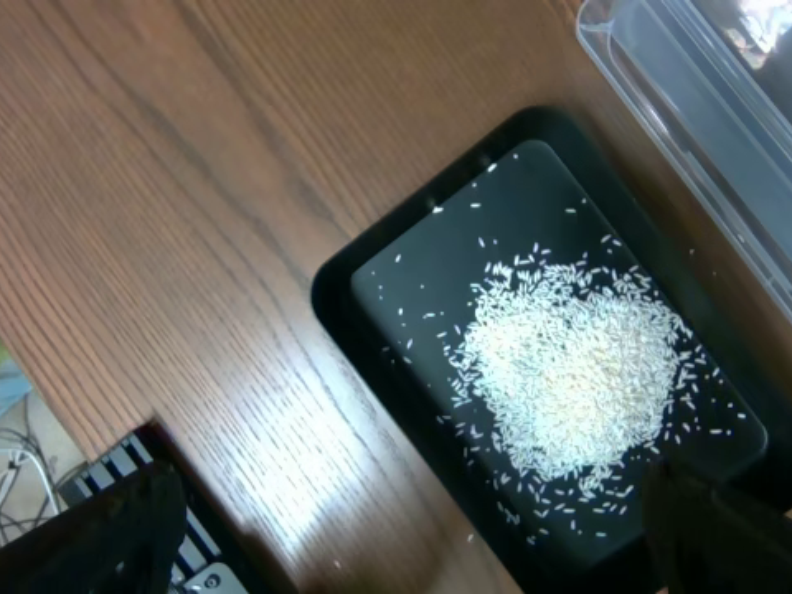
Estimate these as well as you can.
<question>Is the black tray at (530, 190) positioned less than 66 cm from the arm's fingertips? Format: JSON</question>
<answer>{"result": true}</answer>
